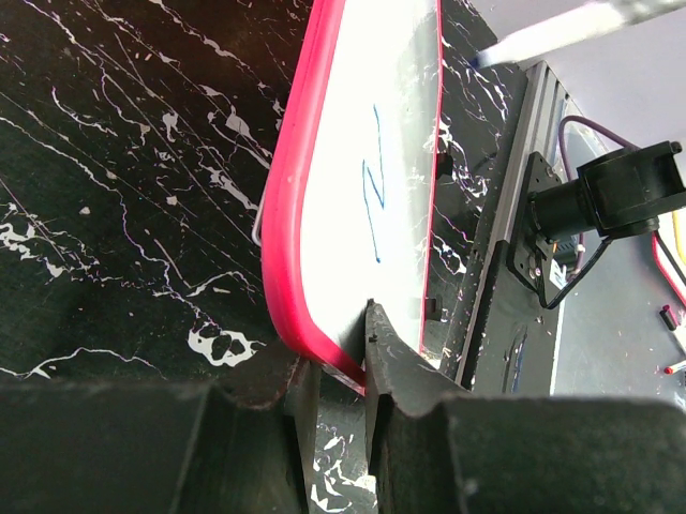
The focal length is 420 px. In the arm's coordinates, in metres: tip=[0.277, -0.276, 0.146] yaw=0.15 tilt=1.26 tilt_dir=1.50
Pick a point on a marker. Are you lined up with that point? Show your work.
Marker: at (596, 18)
Where the gripper would land if lowered straight down: (213, 350)
Error right in the image ≈ 0.020 m
Error up in the image ≈ 0.068 m
Image right, in the arm's axes = (cos(yaw), sin(yaw)) = (cos(0.15), sin(0.15)) = (0.989, 0.149)
Image up, in the arm's axes = (-sin(yaw), cos(yaw)) = (-0.149, 0.989)
Move = error right * image right + error up * image up = 0.020 * (0.989, 0.149) + 0.068 * (-0.149, 0.989) = (0.010, 0.070) m
New position = tip + move = (0.277, -0.276) + (0.010, 0.070) = (0.287, -0.206) m
Distance to move = sqrt(0.010^2 + 0.070^2) = 0.071 m
Lined up (within 0.02 m)? 0.071 >= 0.02, so no
